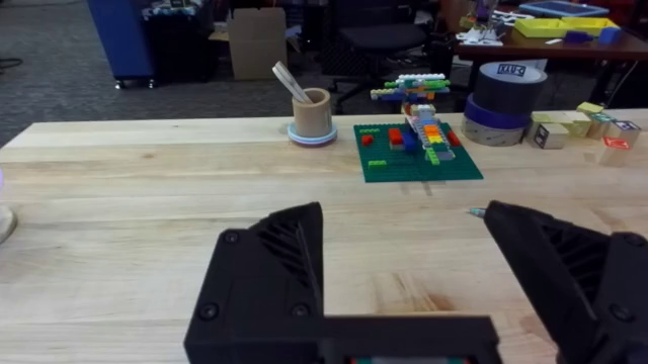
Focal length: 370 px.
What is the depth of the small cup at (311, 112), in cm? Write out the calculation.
True size ≈ 7.7 cm
Edges: (309, 88), (314, 136)
Apparent size = sqrt((314 - 309)^2 + (136 - 88)^2) = 48 px
Depth = focal length * true size / apparent size = 370 * 7.7 / 48 = 59.4 cm
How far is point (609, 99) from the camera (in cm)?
212.9
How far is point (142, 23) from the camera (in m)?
2.884
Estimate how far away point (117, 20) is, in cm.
279.5
